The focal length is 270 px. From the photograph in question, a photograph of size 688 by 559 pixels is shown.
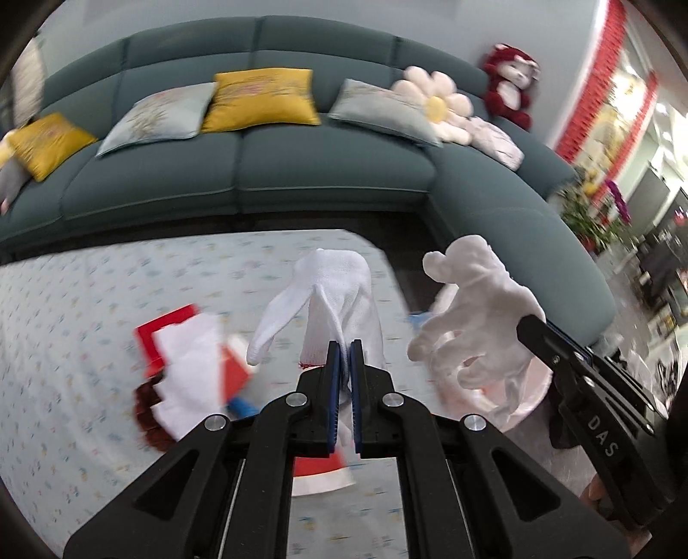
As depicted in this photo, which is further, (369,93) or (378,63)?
(378,63)

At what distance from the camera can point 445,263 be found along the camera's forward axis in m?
0.151

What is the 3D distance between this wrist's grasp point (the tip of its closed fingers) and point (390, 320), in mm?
242

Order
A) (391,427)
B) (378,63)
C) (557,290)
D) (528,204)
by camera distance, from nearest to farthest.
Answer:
(391,427), (557,290), (528,204), (378,63)

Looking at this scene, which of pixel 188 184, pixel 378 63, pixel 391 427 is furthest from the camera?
pixel 378 63

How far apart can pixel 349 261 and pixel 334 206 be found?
785 millimetres

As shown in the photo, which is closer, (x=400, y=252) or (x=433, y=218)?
(x=433, y=218)

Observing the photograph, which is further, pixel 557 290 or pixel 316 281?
pixel 557 290

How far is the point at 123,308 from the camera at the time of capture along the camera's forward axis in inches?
11.12

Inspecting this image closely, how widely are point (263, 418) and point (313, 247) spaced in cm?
37.3

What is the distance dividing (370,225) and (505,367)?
107.9 centimetres

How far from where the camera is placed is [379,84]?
105.6cm

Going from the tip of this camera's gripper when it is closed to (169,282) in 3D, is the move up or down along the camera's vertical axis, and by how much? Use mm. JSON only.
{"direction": "up", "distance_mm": 30}

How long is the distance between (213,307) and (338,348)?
270mm

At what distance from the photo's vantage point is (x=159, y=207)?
64.5 cm

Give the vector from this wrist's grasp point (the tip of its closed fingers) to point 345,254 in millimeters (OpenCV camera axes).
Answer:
(0, -48, 9)

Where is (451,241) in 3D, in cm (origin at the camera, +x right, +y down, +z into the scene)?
(34.8, -12.4, 81.3)

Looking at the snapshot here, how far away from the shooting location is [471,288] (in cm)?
14.1

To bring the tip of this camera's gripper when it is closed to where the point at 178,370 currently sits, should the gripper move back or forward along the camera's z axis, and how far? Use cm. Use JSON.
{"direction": "forward", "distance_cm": 7.5}

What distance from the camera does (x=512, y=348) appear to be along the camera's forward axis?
142mm

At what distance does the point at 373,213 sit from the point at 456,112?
0.762 m

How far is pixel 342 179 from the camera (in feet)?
2.597

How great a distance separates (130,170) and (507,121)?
77.06 inches

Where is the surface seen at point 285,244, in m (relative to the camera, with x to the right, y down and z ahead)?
(-0.096, -0.056, 0.419)

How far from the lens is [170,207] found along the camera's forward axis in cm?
66.1

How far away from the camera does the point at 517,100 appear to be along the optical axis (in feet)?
3.873

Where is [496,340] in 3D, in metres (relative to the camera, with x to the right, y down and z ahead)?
(0.097, 0.039, 0.147)
